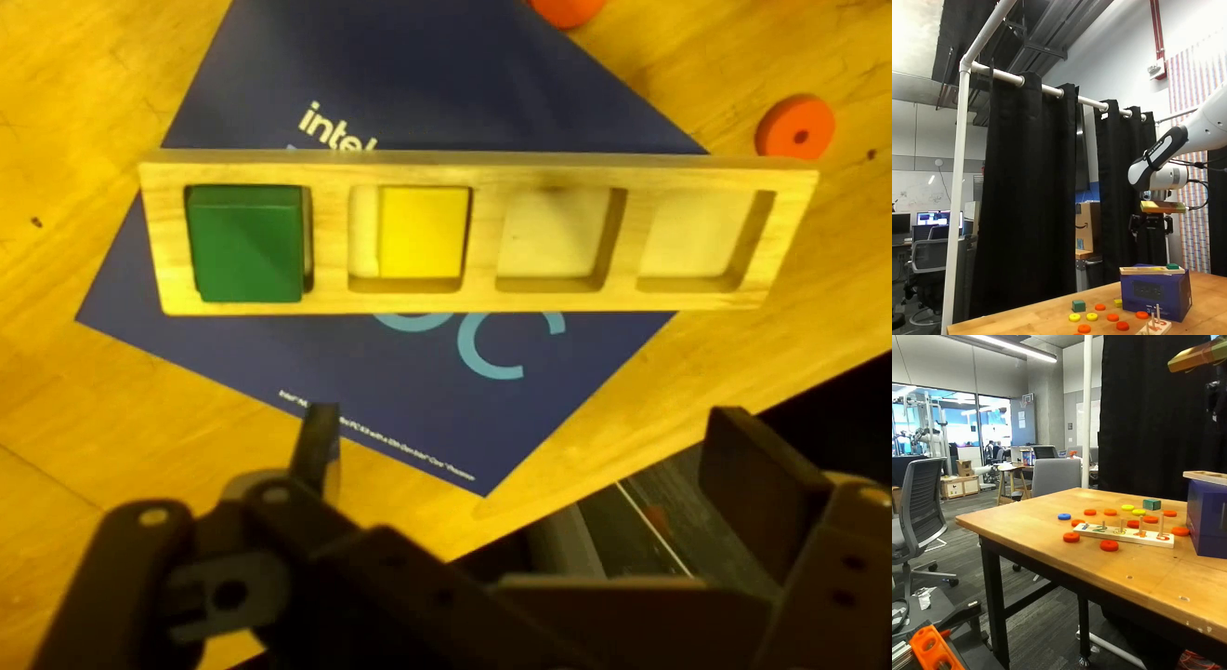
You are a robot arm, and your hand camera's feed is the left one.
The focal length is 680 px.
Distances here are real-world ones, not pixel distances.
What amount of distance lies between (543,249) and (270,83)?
0.347ft

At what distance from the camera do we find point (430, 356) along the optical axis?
268 mm

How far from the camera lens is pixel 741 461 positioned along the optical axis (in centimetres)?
14.8

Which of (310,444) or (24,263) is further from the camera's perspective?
(24,263)

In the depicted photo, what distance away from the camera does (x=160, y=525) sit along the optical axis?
101mm

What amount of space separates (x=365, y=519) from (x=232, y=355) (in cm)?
27.3

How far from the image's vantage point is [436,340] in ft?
0.867

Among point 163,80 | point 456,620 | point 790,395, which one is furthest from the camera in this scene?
point 790,395

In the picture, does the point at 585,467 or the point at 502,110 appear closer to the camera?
the point at 502,110

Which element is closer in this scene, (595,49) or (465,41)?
(465,41)

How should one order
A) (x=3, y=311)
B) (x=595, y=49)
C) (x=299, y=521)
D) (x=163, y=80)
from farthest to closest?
(x=3, y=311) > (x=595, y=49) > (x=163, y=80) > (x=299, y=521)

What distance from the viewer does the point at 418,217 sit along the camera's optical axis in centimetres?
21.9

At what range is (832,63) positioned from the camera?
1.150 feet

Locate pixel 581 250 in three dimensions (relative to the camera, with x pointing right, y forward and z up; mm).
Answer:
(47, 245, 30)

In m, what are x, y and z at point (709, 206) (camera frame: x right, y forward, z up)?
(0.088, 0.238, 0.043)

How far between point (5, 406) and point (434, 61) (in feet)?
1.155

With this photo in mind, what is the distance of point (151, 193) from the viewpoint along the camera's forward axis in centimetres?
19.9

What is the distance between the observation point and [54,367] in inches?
15.24

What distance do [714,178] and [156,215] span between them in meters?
0.177

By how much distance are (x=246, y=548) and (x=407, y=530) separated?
16.31 inches

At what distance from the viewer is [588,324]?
10.60 inches

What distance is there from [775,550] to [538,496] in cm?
37.7

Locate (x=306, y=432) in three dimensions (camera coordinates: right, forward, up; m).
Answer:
(-0.029, 0.138, -0.020)
